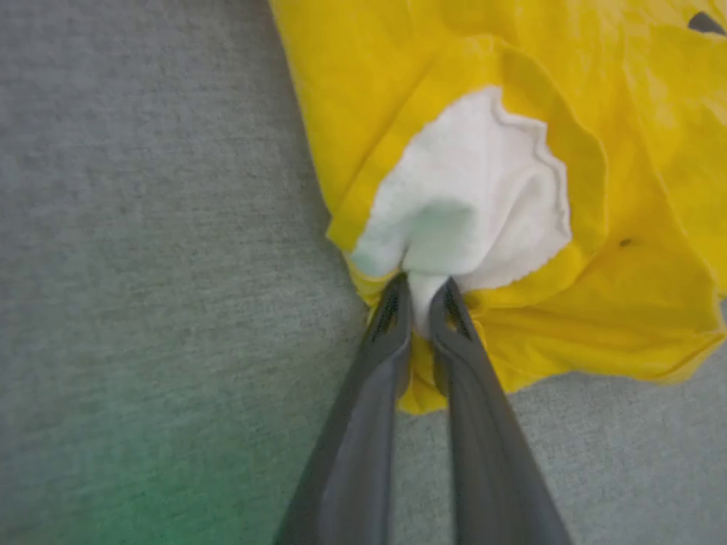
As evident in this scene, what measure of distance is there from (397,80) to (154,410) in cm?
8.5

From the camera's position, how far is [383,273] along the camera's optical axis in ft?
0.286

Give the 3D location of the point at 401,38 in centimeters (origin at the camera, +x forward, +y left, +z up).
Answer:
(7.6, -0.8, 5.0)

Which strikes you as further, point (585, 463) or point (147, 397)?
point (585, 463)

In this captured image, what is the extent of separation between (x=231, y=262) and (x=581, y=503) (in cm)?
11.8

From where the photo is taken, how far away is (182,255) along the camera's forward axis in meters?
0.080

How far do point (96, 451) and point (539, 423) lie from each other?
0.103 meters

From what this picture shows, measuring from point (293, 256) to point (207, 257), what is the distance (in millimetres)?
17

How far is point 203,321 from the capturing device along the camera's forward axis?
80 mm

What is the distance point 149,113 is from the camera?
0.078 m

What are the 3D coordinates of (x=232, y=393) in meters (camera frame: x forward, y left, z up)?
(0.082, 0.027, -0.025)

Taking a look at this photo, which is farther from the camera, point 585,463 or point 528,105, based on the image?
point 585,463

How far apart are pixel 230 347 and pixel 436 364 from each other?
43 mm

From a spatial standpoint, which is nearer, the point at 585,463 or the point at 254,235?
the point at 254,235

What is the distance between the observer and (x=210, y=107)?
0.081 m

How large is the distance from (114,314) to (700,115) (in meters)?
0.170

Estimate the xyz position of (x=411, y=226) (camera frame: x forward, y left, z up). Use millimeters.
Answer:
(82, -11, 10)

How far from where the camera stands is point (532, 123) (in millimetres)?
81

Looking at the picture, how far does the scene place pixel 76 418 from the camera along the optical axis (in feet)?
0.250

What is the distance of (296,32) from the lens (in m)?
0.074

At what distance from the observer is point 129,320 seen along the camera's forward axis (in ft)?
0.256
